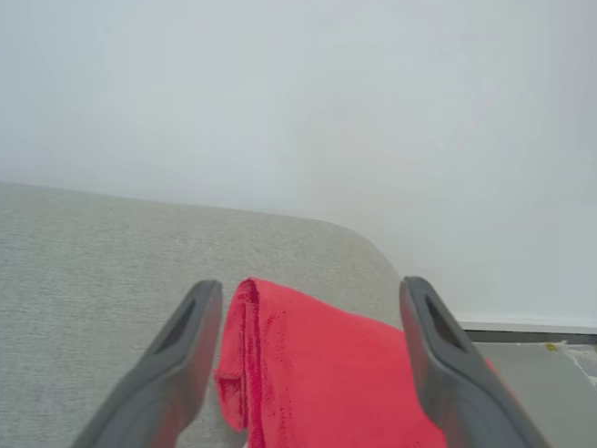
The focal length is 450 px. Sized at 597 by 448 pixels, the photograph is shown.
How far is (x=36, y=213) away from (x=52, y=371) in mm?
170

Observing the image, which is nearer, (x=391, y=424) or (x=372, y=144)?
(x=391, y=424)

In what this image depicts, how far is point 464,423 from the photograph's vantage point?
7.1 centimetres

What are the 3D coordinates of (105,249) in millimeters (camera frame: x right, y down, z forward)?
(-148, 21, 354)

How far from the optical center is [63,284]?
30.7 cm

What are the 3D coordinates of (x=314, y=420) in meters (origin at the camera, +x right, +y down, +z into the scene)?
(0.008, 0.094, 0.207)

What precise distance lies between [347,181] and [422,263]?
21.2cm

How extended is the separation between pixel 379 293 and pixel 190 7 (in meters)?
0.346

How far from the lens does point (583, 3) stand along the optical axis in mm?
542

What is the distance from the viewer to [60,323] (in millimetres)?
279

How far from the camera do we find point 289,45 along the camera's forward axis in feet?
1.720

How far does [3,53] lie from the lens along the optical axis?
48.0 cm

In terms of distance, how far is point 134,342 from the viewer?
28.1 cm

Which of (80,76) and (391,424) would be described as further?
(80,76)

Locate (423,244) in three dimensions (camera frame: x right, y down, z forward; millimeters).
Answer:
(200, 33, 707)

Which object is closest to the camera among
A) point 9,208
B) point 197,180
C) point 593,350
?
point 9,208

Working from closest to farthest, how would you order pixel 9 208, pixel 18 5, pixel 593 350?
pixel 9 208
pixel 18 5
pixel 593 350

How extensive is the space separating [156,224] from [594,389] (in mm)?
907

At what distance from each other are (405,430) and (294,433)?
60 mm

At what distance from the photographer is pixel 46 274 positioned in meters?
0.312

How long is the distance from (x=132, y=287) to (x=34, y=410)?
0.359 feet

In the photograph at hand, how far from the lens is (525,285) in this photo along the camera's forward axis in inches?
31.41

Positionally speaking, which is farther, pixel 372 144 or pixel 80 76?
pixel 372 144
